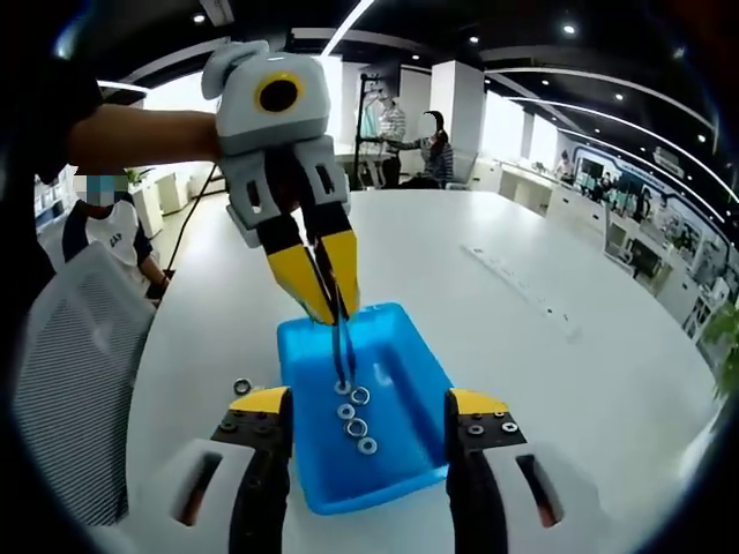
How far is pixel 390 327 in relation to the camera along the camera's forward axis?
9.76 inches

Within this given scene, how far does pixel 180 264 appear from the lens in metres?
0.38

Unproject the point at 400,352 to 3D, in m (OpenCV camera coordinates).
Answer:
(0.029, 0.071, 0.239)

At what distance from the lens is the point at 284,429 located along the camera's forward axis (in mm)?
73

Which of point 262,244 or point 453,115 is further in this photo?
point 453,115

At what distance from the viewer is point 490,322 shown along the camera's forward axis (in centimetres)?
29.9

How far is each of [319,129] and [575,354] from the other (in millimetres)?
395

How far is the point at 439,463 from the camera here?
0.497 feet

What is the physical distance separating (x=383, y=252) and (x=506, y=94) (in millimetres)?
5715

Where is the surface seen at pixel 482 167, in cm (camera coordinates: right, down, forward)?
(154.4, -160.4, 290.6)

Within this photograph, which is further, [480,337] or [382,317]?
[480,337]

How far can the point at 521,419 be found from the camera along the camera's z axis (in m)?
0.18

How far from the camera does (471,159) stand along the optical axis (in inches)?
80.75

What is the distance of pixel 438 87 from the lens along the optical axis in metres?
3.24

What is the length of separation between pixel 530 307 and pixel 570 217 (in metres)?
2.31

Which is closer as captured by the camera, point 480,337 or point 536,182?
point 480,337

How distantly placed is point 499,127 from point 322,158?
550.2cm
